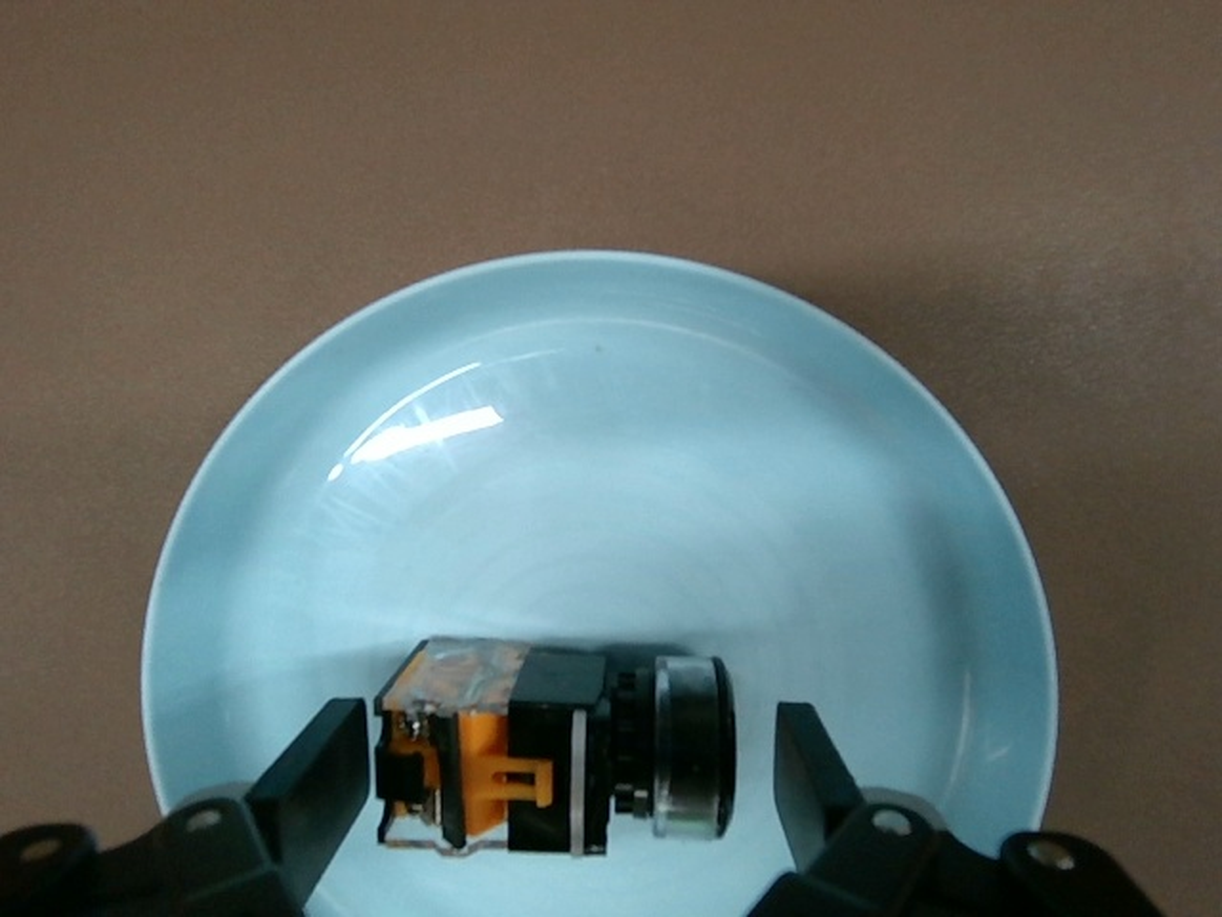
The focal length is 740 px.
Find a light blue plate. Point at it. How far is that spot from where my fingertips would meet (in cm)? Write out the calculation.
Where the fingertips would meet: at (570, 746), depth ~ 16.4 cm
Light blue plate: at (566, 447), depth ~ 15.6 cm
Ahead = object depth - fingertip depth = 15.6 - 16.4 = -0.8 cm
Right of the fingertips ~ 0.0 cm
Down from the fingertips ~ -6.6 cm
Straight-line distance = sqrt(ahead**2 + right**2 + down**2) = sqrt((-0.8)**2 + 0.0**2 + (-6.6)**2) = 6.6 cm
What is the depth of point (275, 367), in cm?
16.3
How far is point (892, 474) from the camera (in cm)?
14.9
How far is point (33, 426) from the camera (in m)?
0.17
